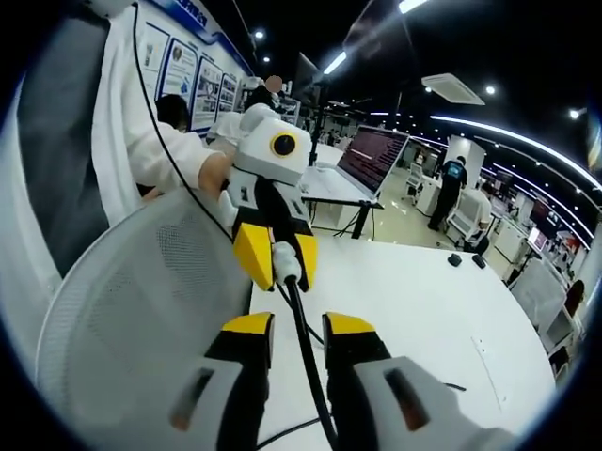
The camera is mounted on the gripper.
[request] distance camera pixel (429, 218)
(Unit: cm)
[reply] 337.2
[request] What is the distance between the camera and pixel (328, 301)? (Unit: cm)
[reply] 41.1
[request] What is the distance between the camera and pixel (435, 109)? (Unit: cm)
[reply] 331.7
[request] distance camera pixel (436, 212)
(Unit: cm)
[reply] 285.2
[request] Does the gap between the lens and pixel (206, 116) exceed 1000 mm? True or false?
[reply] True
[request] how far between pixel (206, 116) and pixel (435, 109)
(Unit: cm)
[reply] 489.1
